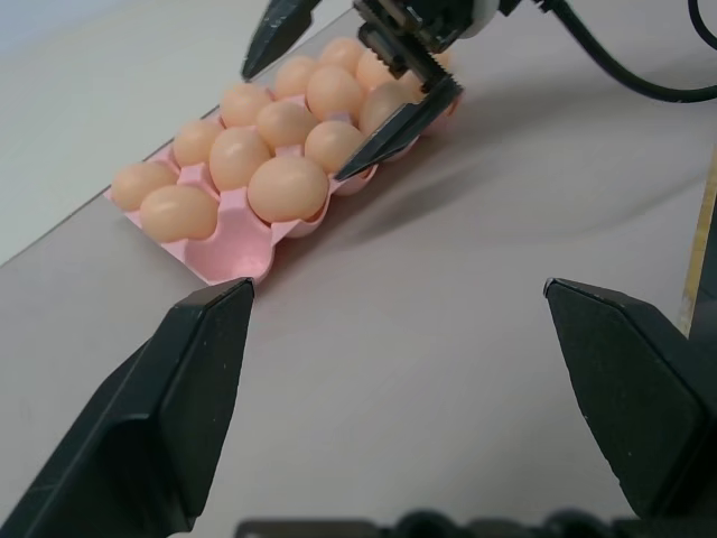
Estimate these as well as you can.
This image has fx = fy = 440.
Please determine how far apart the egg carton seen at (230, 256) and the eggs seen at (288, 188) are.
The distance is about 5.2 cm.

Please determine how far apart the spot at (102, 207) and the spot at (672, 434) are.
The distance is about 36.9 cm.

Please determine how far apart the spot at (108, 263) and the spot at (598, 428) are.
The distance is about 29.7 cm.

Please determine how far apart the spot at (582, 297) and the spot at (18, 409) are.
The distance is about 26.4 cm.

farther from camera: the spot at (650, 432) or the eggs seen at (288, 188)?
The eggs seen at (288, 188), I'd say.

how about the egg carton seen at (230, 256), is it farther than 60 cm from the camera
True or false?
false

